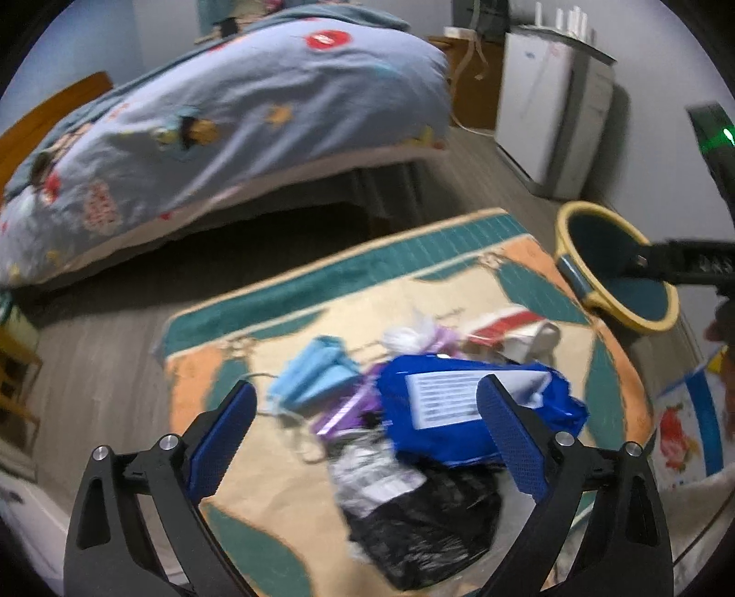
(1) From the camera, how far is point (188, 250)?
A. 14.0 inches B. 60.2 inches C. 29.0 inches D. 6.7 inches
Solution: C
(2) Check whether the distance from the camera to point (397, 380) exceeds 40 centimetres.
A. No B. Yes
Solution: A
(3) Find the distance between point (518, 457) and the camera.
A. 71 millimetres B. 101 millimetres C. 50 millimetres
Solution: A
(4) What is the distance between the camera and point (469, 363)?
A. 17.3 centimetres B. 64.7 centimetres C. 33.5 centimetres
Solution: A
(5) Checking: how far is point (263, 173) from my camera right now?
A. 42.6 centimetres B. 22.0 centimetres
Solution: A
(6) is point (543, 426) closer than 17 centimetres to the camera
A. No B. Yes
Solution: B
